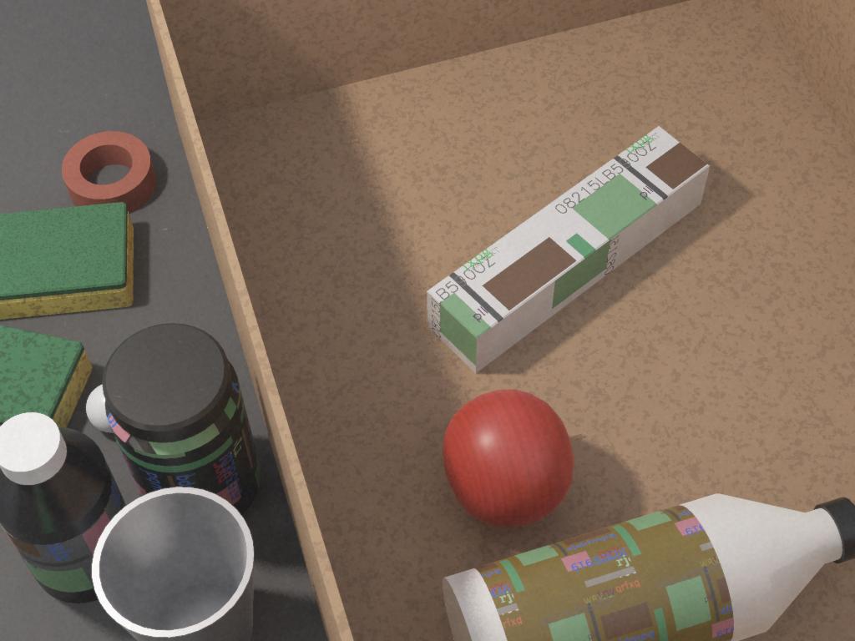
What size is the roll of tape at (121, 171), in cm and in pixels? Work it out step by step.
Physical span ~ 5.7 cm
Edges: (63, 163), (155, 176)
Apparent span = sqrt((155 - 63)**2 + (176 - 163)**2) = 93 px
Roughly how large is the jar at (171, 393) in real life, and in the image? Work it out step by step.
Physical span ~ 8.1 cm
Edges: (154, 325), (195, 487)
Apparent span = sqrt((195 - 154)**2 + (487 - 325)**2) = 167 px
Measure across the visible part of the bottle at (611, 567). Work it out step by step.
Physical span ~ 16.5 cm
Edges: (477, 567), (821, 567)
Apparent span = 821 - 477 = 344 px
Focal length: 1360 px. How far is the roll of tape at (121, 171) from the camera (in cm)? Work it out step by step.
Distance = focal length * physical span / apparent span = 1360 * 5.7 / 93 = 83.4 cm
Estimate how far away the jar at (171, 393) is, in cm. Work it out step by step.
Distance = focal length * physical span / apparent span = 1360 * 8.1 / 167 = 66.0 cm
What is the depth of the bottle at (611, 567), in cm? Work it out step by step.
Distance = focal length * physical span / apparent span = 1360 * 16.5 / 344 = 65.2 cm
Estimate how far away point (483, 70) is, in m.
0.888
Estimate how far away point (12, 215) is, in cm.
79.8
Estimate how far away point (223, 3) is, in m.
0.795
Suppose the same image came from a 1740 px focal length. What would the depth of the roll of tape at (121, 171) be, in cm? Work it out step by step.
Distance = focal length * physical span / apparent span = 1740 * 5.7 / 93 = 106.6 cm
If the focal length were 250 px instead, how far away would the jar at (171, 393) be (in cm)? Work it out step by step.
Distance = focal length * physical span / apparent span = 250 * 8.1 / 167 = 12.1 cm
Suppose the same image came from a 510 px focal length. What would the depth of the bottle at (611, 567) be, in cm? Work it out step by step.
Distance = focal length * physical span / apparent span = 510 * 16.5 / 344 = 24.5 cm
